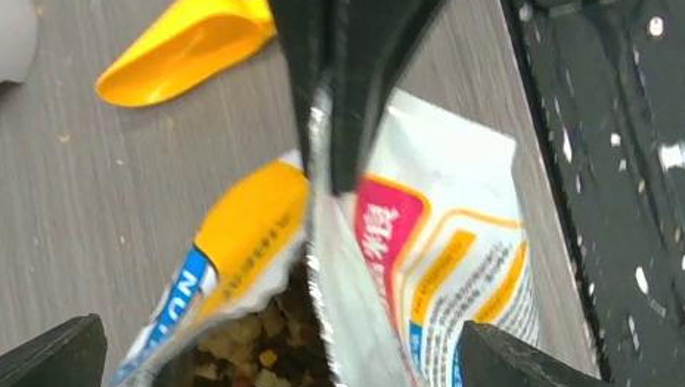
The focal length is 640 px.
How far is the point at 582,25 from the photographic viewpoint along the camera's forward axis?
43.5 cm

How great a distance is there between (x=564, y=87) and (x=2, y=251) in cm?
42.8

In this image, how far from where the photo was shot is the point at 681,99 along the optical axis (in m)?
0.415

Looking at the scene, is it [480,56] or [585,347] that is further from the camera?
[480,56]

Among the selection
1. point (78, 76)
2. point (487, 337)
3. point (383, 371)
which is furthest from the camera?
point (78, 76)

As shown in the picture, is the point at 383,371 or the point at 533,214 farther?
the point at 533,214

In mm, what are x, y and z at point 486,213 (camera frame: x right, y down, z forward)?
(48, 7, 220)

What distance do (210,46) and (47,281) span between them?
0.216 meters

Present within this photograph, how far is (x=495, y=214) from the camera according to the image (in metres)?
0.223

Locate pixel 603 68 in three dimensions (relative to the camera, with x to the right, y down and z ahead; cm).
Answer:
(16.4, -7.8, 42.8)

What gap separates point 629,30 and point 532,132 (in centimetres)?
8.6

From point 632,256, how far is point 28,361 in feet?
1.250

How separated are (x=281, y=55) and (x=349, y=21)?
1.106ft

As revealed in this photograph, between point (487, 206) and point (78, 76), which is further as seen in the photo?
point (78, 76)

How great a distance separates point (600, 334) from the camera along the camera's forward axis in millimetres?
401

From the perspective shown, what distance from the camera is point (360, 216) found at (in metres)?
0.194

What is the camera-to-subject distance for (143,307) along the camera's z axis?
0.452 meters

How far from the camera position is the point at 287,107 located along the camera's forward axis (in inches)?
18.15

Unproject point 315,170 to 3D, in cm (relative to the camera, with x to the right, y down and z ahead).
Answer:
(-0.7, -0.5, 16.2)

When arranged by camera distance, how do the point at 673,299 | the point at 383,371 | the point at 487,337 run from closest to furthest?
the point at 487,337 < the point at 383,371 < the point at 673,299

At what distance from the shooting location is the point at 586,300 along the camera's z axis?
0.408m

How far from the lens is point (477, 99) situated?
0.439 m

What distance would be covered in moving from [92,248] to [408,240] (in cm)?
33.6
